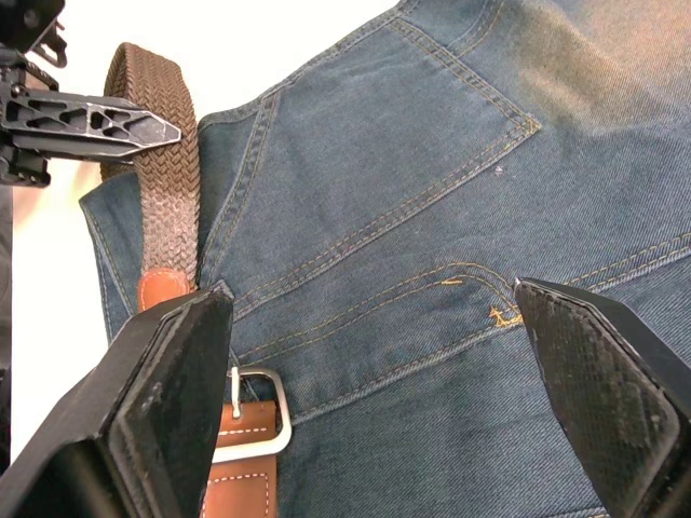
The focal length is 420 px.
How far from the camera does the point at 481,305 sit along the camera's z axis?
0.207 metres

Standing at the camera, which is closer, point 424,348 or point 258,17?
point 424,348

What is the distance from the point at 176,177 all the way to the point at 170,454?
8.11 inches

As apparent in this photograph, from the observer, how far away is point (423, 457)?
0.183 metres

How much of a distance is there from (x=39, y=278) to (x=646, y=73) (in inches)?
16.05

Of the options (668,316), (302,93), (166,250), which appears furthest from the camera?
(302,93)

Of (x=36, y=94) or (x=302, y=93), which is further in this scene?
(x=302, y=93)

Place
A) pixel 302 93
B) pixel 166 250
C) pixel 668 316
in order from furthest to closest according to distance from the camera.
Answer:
pixel 302 93 > pixel 166 250 > pixel 668 316

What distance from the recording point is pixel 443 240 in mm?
231

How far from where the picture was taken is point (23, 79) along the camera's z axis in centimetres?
21.1

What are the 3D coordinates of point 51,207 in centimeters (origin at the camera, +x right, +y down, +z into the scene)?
(-22.4, -3.6, 32.0)

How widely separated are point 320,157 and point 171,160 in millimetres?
92

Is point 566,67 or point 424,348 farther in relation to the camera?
point 566,67

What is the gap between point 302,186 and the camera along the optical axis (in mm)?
272

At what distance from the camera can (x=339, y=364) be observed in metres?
0.210

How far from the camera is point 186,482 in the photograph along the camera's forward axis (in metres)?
0.067

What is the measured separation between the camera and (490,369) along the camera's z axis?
193 millimetres

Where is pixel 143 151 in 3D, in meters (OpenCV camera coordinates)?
(-0.111, -0.056, 0.230)

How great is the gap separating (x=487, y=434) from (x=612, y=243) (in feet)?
0.367

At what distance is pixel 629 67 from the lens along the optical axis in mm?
244

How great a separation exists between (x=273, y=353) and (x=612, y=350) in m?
0.173

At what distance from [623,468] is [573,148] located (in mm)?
213

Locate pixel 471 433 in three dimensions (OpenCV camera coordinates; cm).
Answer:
(5.4, 7.7, 18.3)
